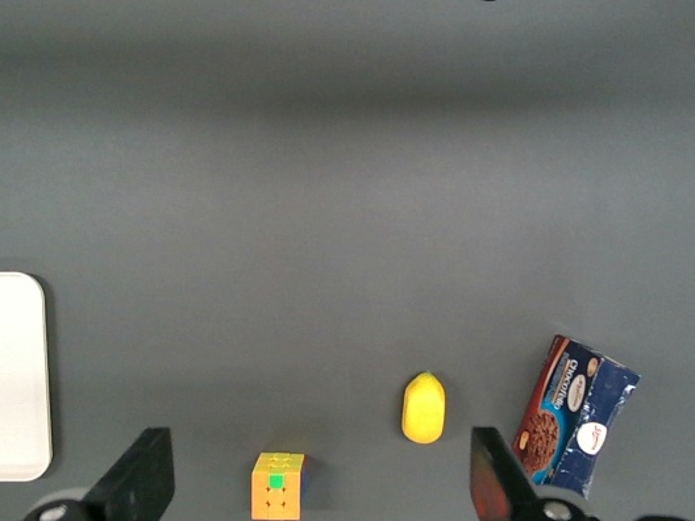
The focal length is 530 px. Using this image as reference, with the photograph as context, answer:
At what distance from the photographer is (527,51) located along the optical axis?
579 millimetres

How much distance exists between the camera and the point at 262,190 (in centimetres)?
59.9

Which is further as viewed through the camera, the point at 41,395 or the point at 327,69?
the point at 41,395

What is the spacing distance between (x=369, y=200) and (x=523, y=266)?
19.1 centimetres

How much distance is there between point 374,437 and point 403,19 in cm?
48.0

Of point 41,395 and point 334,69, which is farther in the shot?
point 41,395

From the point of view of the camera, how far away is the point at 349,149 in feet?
1.945

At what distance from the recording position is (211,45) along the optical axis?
59.1 centimetres

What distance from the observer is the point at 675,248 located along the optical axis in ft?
1.934

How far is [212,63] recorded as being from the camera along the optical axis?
592 millimetres

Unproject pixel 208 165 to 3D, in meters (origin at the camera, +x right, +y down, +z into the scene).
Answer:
(-0.159, -0.110, 0.600)

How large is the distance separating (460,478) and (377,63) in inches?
19.72

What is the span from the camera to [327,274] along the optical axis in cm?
60.4

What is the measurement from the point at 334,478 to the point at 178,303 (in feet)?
0.913

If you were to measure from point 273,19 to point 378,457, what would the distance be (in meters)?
0.519

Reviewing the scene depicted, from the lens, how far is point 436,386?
57.8 cm

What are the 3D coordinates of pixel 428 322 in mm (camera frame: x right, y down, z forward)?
(93, 72, 603)

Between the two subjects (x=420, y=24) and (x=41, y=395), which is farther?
(x=41, y=395)

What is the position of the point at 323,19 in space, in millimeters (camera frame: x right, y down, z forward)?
(-27, -270, 584)

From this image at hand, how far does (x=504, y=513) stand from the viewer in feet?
0.351

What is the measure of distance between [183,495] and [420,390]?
0.332m
